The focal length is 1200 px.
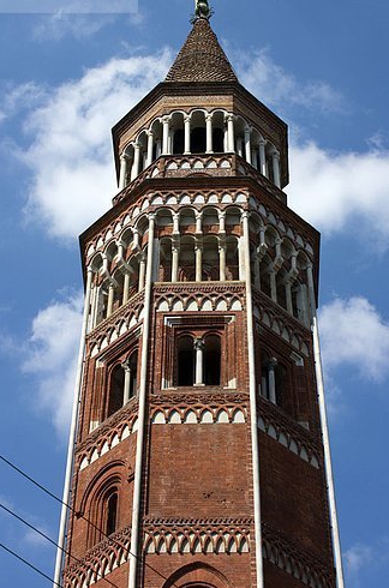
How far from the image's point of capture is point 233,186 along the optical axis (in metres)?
31.5

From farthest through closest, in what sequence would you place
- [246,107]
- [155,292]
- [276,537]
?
[246,107] → [155,292] → [276,537]

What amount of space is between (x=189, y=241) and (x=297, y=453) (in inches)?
263

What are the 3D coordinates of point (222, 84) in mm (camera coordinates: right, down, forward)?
(826, -6134, 35202)

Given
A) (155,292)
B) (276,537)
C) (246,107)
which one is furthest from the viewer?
(246,107)

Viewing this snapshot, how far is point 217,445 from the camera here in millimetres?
25511

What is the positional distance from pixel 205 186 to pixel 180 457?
887cm

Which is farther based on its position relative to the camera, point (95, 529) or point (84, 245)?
point (84, 245)

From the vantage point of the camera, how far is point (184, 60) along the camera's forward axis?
3822 cm

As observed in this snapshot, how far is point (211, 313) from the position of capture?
28442 millimetres

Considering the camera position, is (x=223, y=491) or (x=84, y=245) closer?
(x=223, y=491)

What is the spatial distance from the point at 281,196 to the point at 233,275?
477 centimetres

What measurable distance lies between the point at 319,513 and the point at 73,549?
5346 millimetres

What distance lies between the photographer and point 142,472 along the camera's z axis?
25.0 m

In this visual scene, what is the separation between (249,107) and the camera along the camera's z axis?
116 feet

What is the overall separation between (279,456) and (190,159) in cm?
1012

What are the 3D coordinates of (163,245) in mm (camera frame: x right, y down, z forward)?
(-776, -1233, 30507)

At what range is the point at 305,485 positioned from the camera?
2628 cm

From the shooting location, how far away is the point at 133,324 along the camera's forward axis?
2882 centimetres

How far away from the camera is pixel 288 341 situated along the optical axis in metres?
29.3

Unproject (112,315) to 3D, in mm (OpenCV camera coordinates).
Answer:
(-2042, 522, 29896)

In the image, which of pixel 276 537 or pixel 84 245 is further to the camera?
pixel 84 245

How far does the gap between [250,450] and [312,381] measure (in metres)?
4.26
